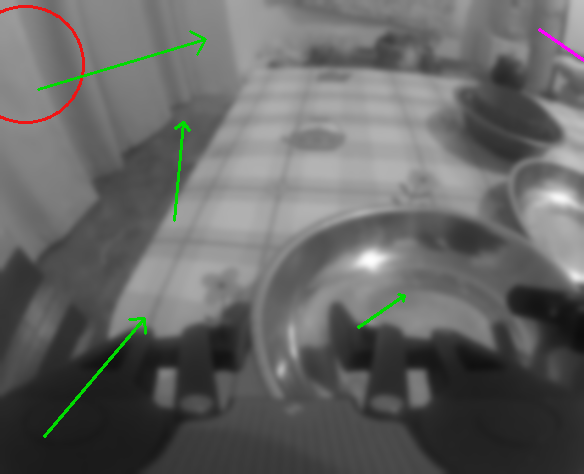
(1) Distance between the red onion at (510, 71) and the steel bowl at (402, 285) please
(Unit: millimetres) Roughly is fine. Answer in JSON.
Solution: {"estimate_mm": 725}
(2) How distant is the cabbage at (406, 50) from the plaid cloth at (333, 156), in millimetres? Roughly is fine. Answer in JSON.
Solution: {"estimate_mm": 494}
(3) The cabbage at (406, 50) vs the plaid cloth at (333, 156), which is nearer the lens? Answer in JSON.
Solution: {"estimate": "plaid cloth"}
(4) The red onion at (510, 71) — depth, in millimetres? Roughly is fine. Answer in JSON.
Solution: {"estimate_mm": 567}
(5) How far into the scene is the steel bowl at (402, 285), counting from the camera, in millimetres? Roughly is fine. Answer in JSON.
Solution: {"estimate_mm": 199}
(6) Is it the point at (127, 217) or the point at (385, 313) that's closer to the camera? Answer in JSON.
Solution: {"estimate": "point at (385, 313)"}
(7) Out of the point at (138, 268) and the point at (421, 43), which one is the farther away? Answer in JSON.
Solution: {"estimate": "point at (421, 43)"}
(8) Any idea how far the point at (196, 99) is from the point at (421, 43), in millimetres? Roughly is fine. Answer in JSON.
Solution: {"estimate_mm": 1405}
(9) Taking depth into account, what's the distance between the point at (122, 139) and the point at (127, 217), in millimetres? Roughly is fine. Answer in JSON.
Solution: {"estimate_mm": 474}
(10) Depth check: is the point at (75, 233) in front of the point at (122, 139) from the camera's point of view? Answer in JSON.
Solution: {"estimate": true}
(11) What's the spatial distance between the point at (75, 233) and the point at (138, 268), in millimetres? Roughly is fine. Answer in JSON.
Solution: {"estimate_mm": 1024}
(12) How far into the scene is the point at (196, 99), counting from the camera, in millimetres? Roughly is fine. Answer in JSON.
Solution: {"estimate_mm": 1682}
